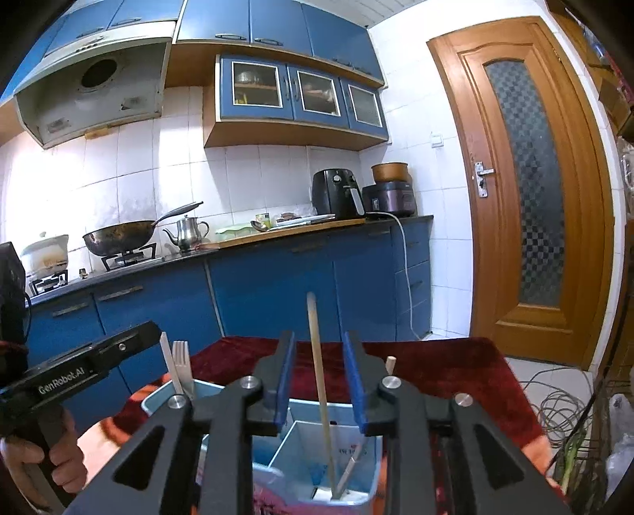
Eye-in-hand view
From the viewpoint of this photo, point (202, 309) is 26.4 inches away.
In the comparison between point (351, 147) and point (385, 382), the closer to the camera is point (385, 382).
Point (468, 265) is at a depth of 47.3 inches.
